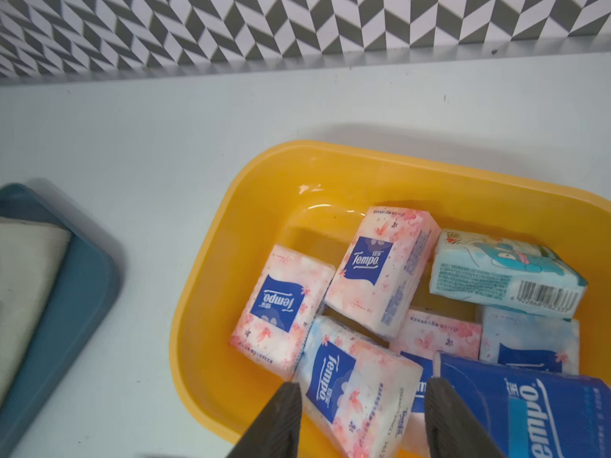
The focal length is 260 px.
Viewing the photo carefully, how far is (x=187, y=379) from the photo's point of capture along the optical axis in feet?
0.515

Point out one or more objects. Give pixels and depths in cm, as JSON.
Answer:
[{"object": "barcode", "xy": [547, 295], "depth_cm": 12.0}, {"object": "dark blue pack", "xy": [528, 412], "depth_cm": 9.9}, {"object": "yellow box", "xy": [357, 169], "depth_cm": 17.2}, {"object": "pale blue pack", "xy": [528, 344], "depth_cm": 12.5}, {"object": "buried pink pack", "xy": [434, 336], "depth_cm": 14.4}, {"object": "pink-and-white tissue pack", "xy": [353, 397], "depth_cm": 13.2}]

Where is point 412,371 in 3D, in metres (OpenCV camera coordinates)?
(0.055, 0.068, 0.126)

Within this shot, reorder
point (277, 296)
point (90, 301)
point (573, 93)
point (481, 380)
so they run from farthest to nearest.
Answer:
1. point (90, 301)
2. point (573, 93)
3. point (277, 296)
4. point (481, 380)

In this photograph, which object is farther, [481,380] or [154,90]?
[154,90]

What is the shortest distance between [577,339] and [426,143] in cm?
17.5

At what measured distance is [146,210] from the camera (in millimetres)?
301

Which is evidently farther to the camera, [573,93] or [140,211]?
[140,211]

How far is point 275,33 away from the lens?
280 mm

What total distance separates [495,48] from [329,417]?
0.325 m

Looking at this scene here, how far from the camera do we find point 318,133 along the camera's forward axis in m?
0.274

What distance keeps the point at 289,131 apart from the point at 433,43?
0.537 ft

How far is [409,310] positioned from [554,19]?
10.58 inches

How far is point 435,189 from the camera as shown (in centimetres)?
15.5

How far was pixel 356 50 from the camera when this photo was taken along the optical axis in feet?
0.900

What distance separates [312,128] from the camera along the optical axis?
278 millimetres

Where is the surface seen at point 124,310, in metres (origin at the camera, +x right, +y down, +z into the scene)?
(-0.165, 0.071, 0.266)

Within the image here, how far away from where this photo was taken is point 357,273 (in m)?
0.161
